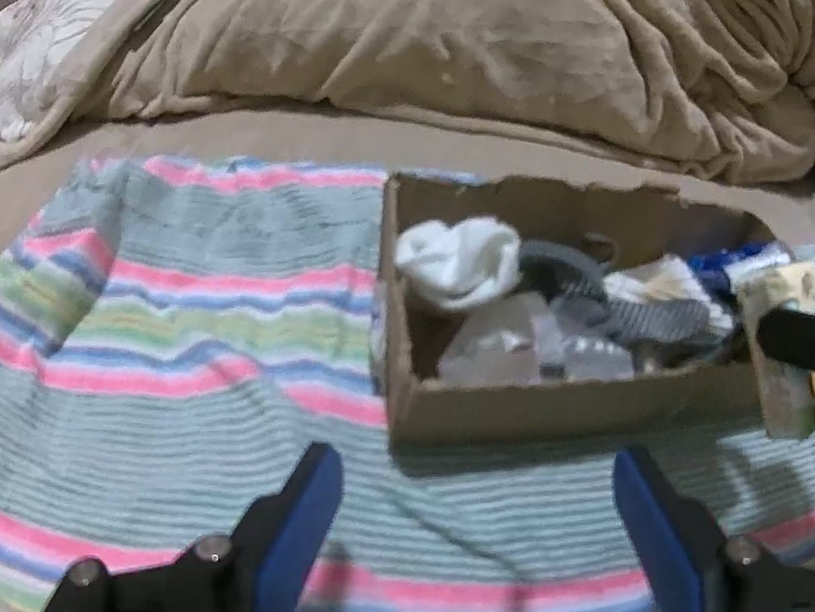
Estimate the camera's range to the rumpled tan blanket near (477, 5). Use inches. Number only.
15.3
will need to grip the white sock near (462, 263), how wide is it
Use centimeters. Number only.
4.7
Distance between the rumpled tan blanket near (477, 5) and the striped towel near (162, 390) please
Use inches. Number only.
16.6
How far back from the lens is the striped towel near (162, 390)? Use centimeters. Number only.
21.2
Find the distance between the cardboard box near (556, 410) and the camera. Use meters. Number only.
0.198
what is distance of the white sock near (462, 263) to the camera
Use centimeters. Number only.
18.6
